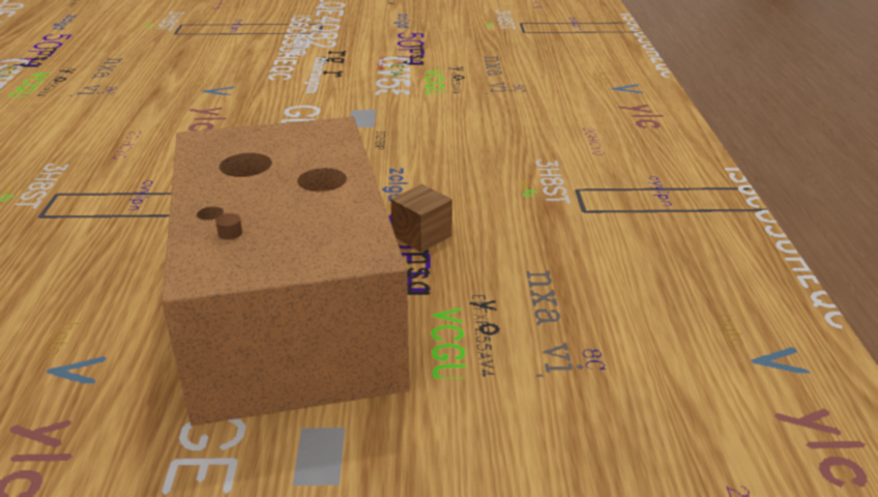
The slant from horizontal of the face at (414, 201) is 0°.
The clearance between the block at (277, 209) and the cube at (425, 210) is 0.014 meters.
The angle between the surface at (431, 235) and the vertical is 0°.
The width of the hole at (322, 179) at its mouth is 0.023 meters.
